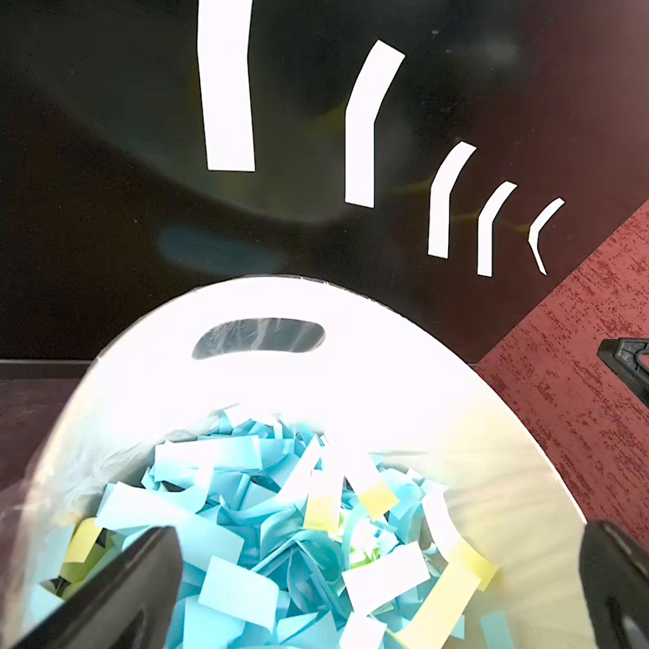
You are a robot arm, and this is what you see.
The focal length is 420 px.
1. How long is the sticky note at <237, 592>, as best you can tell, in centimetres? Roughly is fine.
Roughly 3 cm.
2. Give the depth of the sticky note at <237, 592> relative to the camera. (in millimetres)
Roughly 183 mm.
